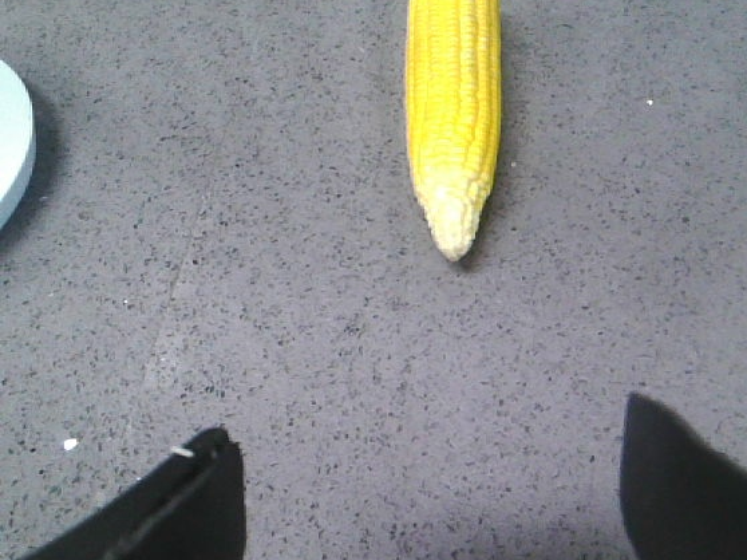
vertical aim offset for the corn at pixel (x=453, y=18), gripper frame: Up: 82 millimetres.
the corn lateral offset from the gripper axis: Right: 9 millimetres.
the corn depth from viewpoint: 330 millimetres.
